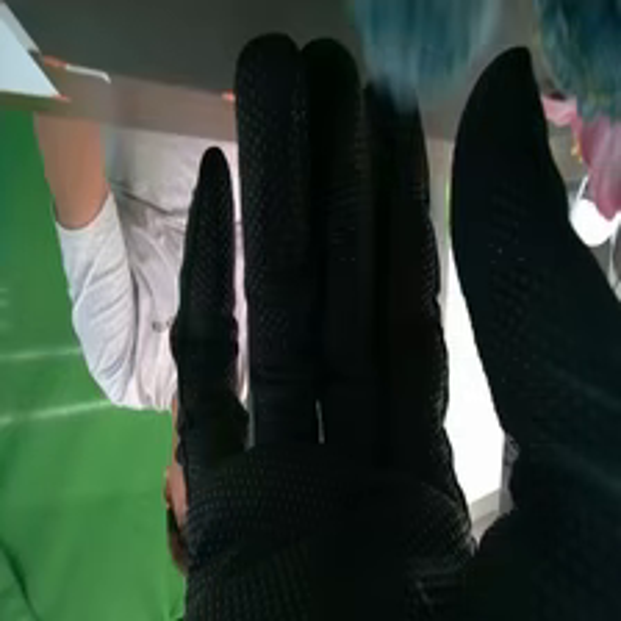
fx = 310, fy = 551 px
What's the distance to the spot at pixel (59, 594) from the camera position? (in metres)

~1.26 m

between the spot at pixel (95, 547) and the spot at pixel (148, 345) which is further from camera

the spot at pixel (95, 547)

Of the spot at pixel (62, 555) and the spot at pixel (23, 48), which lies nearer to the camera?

the spot at pixel (23, 48)

